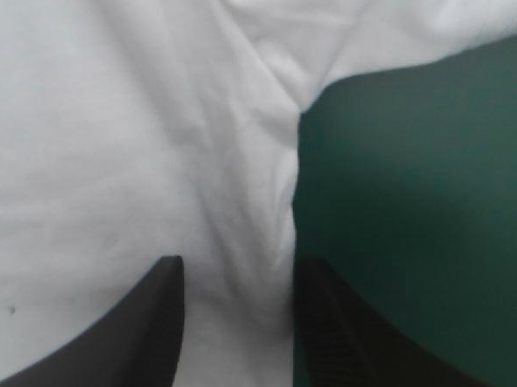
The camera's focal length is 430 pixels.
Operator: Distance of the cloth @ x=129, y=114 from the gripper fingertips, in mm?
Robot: 57mm.
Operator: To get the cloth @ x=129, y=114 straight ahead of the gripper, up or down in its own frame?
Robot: Up.
